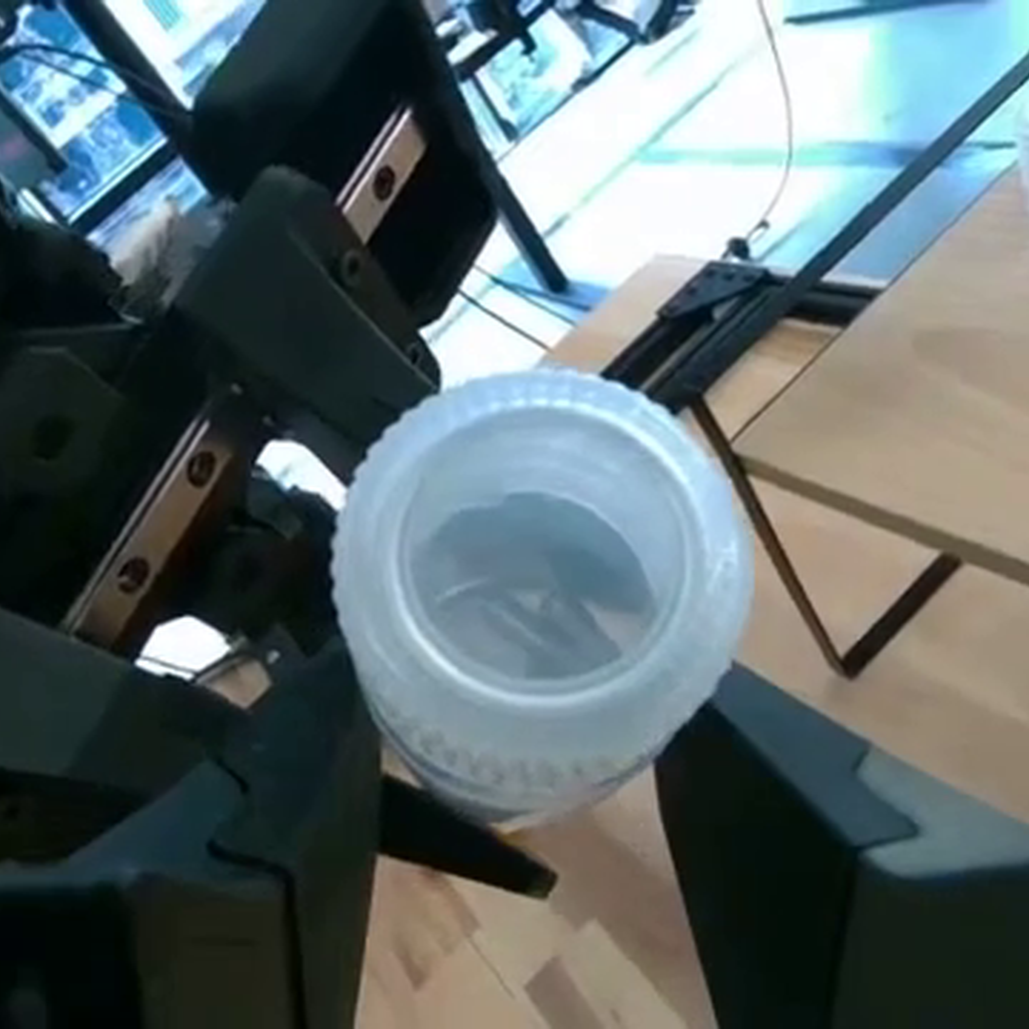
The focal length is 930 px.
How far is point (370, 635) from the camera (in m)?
0.075
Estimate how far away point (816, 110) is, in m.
2.605
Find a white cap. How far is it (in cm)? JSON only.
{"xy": [541, 541], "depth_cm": 7.8}
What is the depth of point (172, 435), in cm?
14.7
